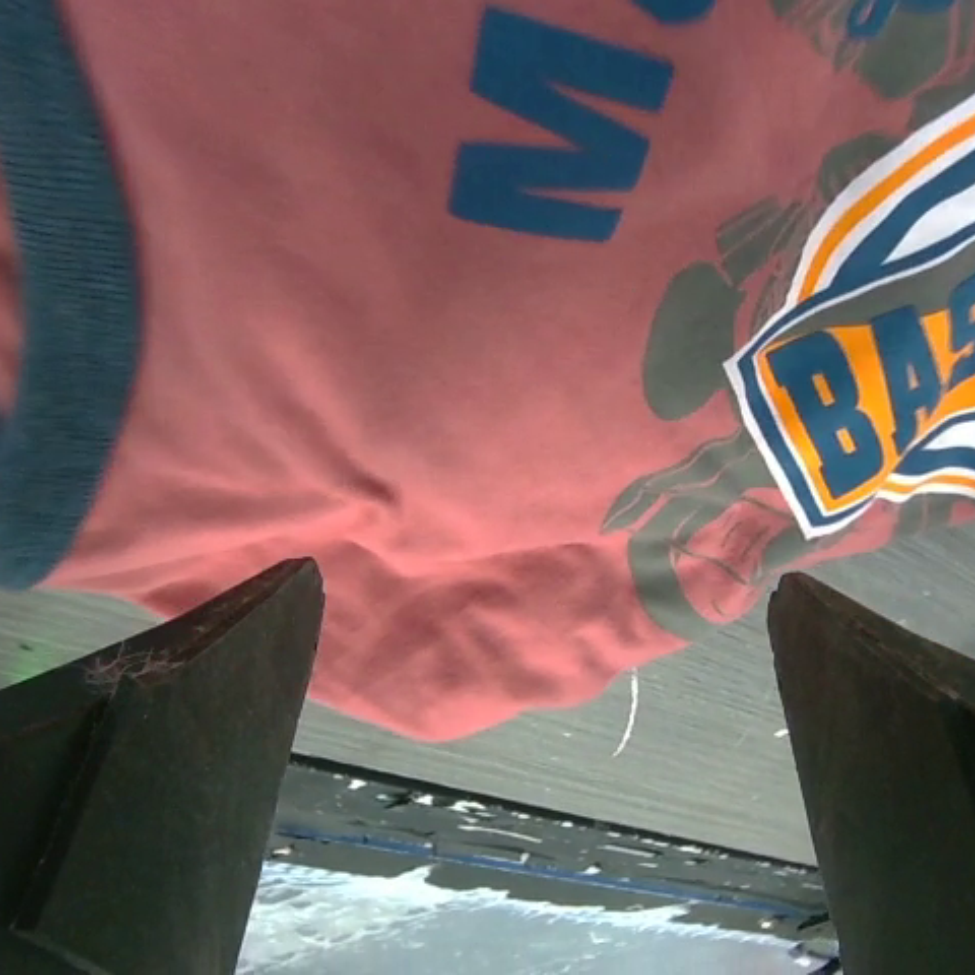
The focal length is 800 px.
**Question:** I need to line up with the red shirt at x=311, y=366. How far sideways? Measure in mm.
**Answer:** 38 mm left

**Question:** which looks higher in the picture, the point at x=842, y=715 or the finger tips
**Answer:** the finger tips

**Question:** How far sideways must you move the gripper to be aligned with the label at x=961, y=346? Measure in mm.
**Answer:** 84 mm right

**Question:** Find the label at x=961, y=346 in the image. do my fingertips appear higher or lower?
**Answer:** lower

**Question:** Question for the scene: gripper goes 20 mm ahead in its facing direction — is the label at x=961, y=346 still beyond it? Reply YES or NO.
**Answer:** YES

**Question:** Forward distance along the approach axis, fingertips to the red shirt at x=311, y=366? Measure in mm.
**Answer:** 16 mm

